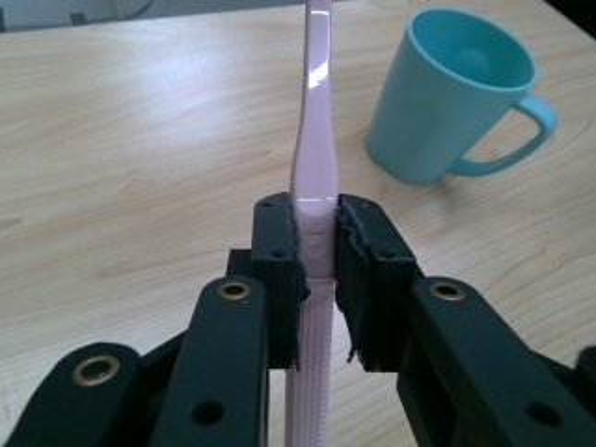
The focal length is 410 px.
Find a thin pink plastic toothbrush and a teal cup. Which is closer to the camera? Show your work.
Thin pink plastic toothbrush: pixel (304, 431), depth: about 10.3 cm
Teal cup: pixel (431, 81), depth: about 24.7 cm
Comparison: 10.3 < 24.7
Closer: thin pink plastic toothbrush
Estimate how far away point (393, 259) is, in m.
0.076
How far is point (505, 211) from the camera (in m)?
0.325
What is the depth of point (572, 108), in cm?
42.7
